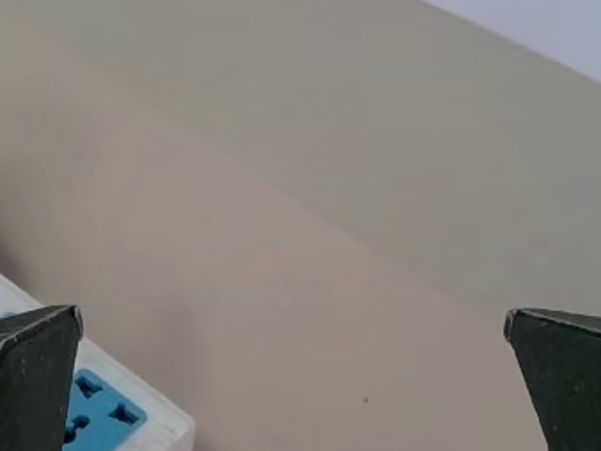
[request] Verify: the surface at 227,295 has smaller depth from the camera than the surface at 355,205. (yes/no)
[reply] yes
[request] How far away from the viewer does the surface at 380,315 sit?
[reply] 36.8 centimeters
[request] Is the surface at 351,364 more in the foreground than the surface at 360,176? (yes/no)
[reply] yes
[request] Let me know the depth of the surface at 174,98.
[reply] 48.0 centimeters
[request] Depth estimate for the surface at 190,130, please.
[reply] 45.5 centimeters
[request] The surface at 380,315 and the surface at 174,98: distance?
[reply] 21.7 centimeters
